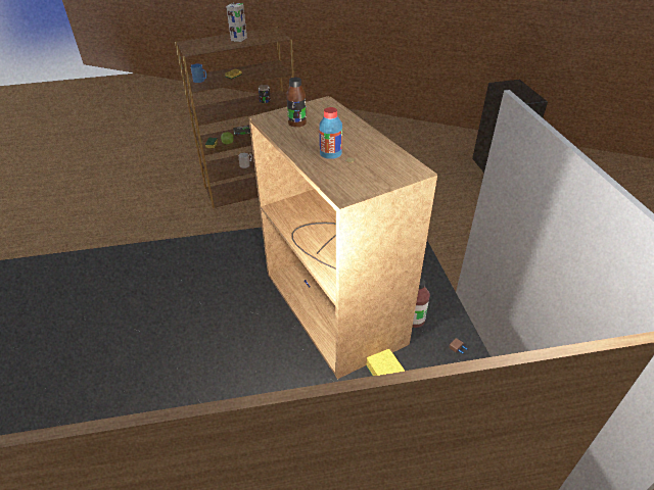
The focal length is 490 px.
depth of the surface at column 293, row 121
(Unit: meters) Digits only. 1.24
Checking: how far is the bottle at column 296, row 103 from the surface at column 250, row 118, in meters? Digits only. 0.15
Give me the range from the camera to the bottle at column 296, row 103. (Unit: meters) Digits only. 1.21
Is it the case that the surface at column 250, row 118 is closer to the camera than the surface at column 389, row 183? No.
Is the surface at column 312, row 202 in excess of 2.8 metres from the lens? No.
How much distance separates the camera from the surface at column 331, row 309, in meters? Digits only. 1.55
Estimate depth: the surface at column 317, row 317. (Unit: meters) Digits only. 1.53
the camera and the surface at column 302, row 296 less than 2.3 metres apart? Yes.
